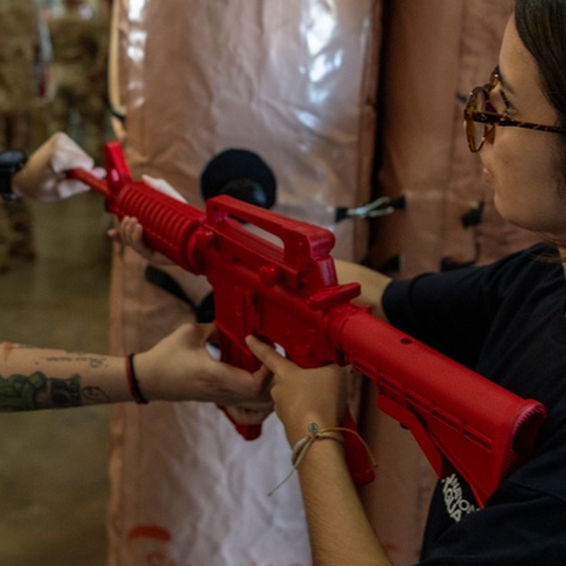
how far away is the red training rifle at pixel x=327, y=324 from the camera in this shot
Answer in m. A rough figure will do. 1.18
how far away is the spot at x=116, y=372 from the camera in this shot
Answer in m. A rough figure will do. 1.42
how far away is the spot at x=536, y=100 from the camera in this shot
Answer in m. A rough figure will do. 1.05
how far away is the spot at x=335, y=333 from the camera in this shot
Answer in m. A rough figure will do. 1.17
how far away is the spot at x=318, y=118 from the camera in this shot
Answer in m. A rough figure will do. 1.70
